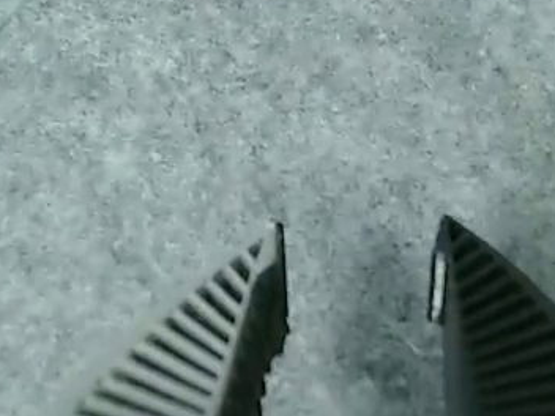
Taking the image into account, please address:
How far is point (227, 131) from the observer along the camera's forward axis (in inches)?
6.61

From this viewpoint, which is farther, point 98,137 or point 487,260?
point 98,137

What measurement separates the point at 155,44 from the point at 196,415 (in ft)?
0.34

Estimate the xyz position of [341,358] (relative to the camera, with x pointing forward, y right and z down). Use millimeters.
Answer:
(161, 14, 34)

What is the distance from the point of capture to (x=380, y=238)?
6.43 inches

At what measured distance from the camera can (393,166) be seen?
16.5 cm

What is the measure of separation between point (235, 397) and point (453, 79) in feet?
0.33

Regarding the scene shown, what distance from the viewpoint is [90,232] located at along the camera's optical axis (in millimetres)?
167

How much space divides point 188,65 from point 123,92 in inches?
0.63

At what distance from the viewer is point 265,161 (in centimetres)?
16.7

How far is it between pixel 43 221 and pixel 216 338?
3.12 inches

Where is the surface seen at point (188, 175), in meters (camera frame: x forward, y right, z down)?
(0.167, -0.020, -0.008)

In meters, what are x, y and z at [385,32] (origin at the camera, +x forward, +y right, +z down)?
(0.168, 0.026, -0.042)

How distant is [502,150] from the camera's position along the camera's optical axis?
0.536 ft

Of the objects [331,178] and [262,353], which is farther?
[331,178]

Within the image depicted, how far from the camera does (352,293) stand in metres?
0.16

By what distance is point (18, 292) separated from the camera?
0.548ft

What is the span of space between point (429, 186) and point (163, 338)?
0.271 feet

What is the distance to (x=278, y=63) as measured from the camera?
0.553 ft

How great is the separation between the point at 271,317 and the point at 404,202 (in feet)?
0.18

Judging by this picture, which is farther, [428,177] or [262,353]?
[428,177]
